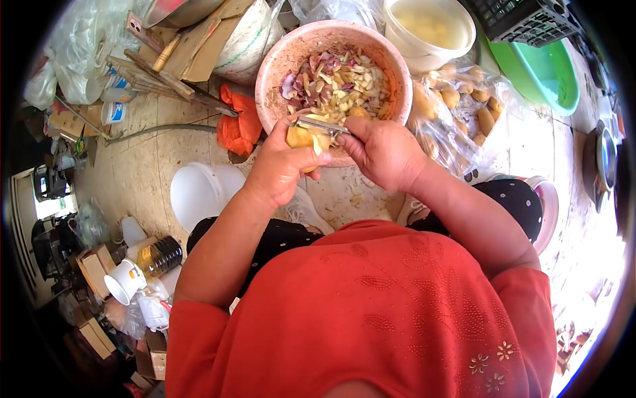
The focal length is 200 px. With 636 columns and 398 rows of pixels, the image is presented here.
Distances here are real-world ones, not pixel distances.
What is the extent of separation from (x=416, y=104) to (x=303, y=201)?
0.46 metres

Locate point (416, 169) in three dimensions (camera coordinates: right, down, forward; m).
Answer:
(0.112, -0.025, 0.220)

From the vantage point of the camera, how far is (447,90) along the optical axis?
0.49 metres

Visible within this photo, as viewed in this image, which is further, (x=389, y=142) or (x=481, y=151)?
(x=481, y=151)

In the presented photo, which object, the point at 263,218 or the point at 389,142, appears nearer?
the point at 389,142

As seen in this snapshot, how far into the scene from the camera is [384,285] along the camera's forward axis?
0.552 ft

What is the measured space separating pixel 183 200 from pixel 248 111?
0.36 meters

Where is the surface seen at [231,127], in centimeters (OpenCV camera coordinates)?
(-32.4, -23.0, 66.9)

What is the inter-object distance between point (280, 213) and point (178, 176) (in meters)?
0.38

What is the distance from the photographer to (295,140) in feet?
0.81

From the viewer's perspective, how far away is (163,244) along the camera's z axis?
0.78 metres

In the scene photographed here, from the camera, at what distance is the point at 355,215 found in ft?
2.25

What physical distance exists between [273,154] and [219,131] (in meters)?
0.57

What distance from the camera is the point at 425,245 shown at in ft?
0.62

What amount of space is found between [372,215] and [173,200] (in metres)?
0.68

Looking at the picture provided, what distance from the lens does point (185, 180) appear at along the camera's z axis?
534 mm

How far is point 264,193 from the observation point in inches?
9.29

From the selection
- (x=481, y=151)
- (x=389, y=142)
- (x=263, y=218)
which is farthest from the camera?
(x=481, y=151)

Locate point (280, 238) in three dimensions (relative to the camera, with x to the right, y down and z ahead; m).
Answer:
(-0.089, 0.107, 0.447)

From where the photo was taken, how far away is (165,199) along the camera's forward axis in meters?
0.82

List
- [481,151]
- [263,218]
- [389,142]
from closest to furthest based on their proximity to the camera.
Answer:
1. [389,142]
2. [263,218]
3. [481,151]

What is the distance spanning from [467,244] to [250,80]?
0.72m
